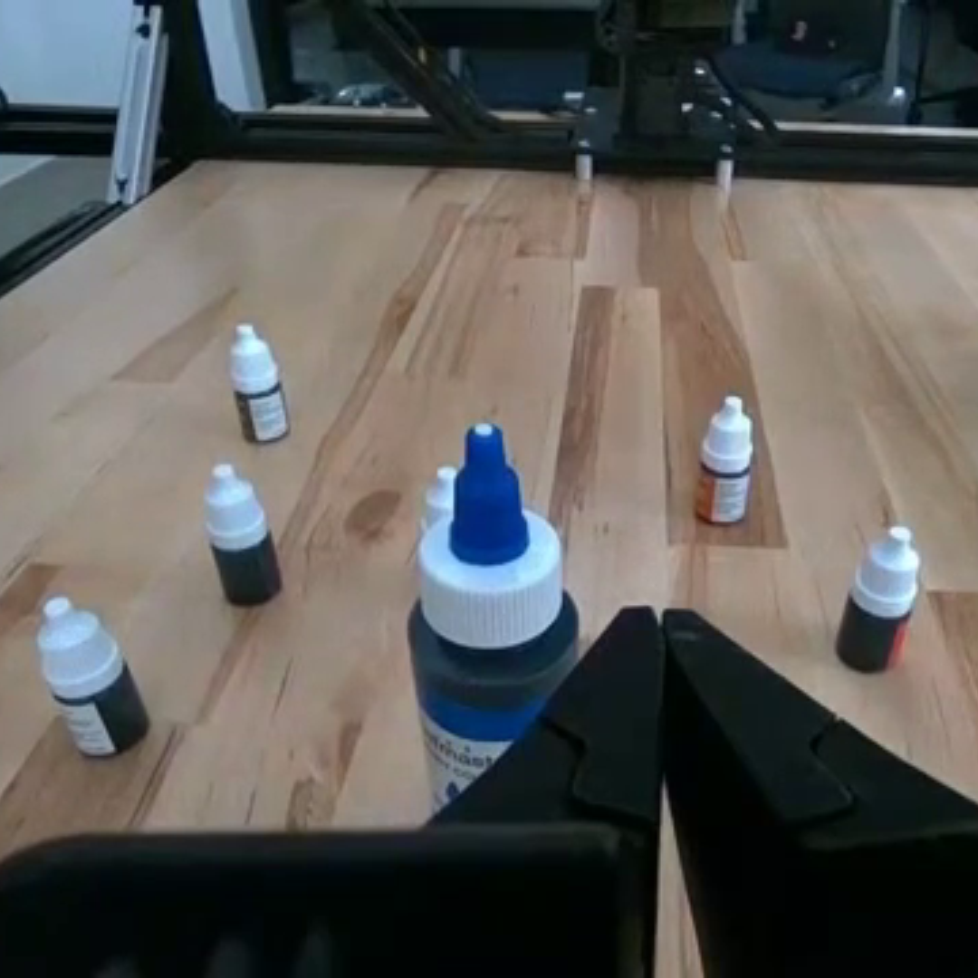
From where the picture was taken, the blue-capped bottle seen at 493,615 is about 6 in away.
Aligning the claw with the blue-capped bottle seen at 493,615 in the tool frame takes 1 in to the left and 1 in down.
